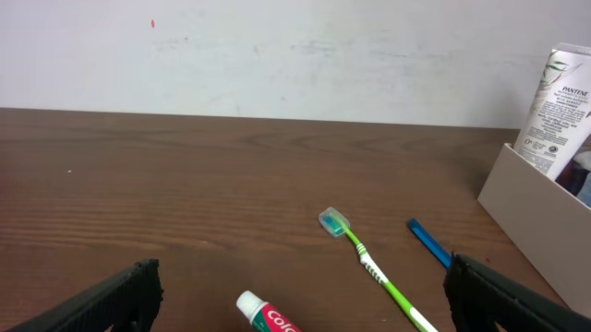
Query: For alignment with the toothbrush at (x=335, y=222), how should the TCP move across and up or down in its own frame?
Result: Right 0.044m; down 0.136m
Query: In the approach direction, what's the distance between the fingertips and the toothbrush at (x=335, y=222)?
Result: Roughly 0.209m
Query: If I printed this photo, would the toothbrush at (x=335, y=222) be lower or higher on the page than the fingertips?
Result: Higher
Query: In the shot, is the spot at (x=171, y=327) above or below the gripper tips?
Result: Below
